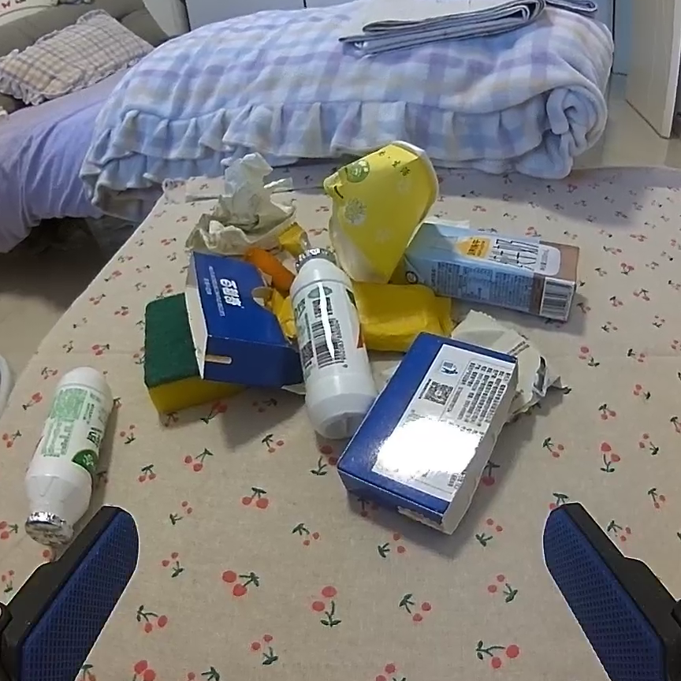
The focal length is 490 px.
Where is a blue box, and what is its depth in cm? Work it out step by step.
Location: (431, 431)
Endpoints: (375, 401), (491, 451)
Apparent span = sqrt((491 - 375)^2 + (451 - 401)^2) = 126 px
Physical span: about 6.0 cm
Depth = focal length * physical span / apparent span = 490 * 6.0 / 126 = 23.3 cm
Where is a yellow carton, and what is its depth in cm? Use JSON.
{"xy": [380, 210], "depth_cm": 28.3}
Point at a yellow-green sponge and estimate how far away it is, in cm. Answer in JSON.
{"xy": [175, 360], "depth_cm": 27.4}
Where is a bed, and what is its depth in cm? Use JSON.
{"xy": [340, 76], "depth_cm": 44.0}
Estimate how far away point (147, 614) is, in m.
0.19
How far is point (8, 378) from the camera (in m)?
0.33
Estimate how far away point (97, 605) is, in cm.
8.2
